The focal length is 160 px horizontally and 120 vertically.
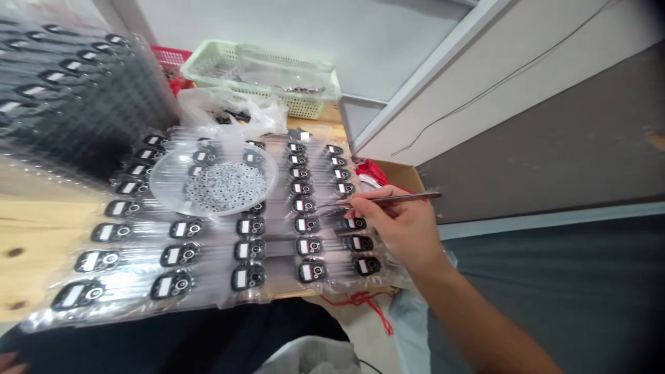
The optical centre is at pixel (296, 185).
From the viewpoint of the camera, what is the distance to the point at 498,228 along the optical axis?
2.043ft

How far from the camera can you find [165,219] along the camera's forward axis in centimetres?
19.0

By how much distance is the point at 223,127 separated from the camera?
322mm

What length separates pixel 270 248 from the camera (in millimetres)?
217

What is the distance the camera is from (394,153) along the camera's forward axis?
35.93 inches

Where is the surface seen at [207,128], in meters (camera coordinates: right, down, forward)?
(-0.172, -0.146, 0.316)

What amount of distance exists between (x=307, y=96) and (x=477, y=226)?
0.931m

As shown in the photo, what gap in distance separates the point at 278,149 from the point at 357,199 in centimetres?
17.5

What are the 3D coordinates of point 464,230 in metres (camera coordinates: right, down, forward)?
(0.701, 0.252, 0.681)

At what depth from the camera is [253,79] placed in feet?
1.078

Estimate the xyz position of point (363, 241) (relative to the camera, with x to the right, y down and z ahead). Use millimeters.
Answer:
(90, 101, 221)

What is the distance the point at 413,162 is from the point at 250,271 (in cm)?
111.7

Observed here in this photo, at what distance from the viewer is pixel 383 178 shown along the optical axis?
794 millimetres

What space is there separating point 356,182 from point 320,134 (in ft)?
0.796

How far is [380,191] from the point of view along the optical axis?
17.2cm

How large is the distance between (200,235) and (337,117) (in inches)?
21.93

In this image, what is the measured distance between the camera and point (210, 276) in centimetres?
17.1
